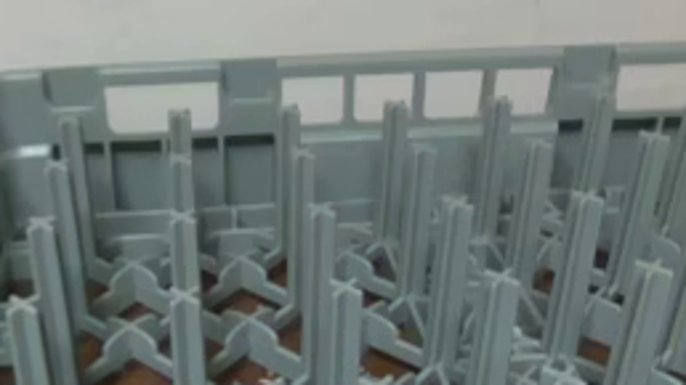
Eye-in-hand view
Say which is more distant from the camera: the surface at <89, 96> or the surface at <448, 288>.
The surface at <89, 96>
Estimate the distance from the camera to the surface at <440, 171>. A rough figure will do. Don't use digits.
Forty-seven centimetres
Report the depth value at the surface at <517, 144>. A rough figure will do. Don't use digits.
Forty-seven centimetres
